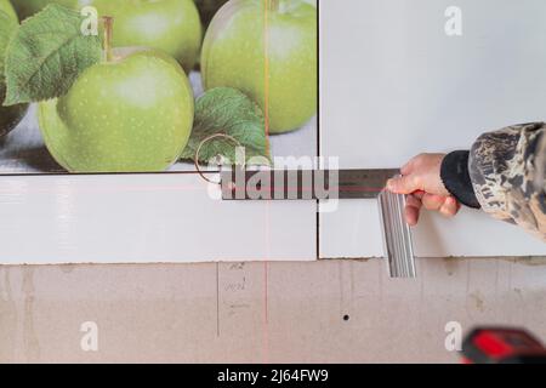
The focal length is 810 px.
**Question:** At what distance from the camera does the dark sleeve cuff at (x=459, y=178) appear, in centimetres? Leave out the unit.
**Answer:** 103.7

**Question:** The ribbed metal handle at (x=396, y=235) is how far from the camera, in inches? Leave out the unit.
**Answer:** 45.6

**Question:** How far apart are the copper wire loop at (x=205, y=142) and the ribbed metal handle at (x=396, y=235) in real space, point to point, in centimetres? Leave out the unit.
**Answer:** 30.6

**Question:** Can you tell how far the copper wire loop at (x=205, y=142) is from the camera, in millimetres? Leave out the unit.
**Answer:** 1183

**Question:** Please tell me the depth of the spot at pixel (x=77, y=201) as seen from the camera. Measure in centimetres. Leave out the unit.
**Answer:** 118.7

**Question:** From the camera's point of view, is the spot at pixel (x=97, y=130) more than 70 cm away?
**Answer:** Yes

